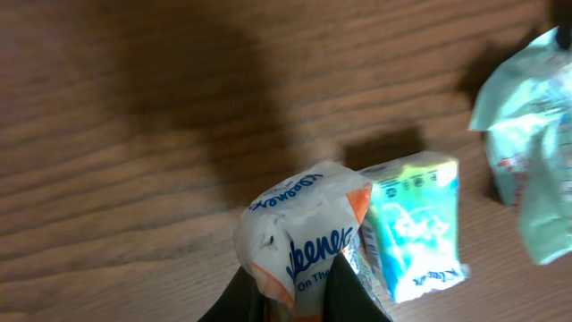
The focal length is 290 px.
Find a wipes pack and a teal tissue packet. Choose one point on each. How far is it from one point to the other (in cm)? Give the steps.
Wipes pack: pixel (300, 222), depth ≈ 7.3 cm
Teal tissue packet: pixel (523, 108), depth ≈ 14.2 cm
Offset in the image plane ≈ 12.0 cm
Depth offset = 14.2 - 7.3 = 6.9 cm
Distance = sqrt(offset in the image plane^2 + depth offset^2) = sqrt(12.0^2 + 6.9^2) = 13.8 cm
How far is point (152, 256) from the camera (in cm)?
15.7
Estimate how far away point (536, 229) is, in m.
0.156
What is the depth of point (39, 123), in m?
0.138
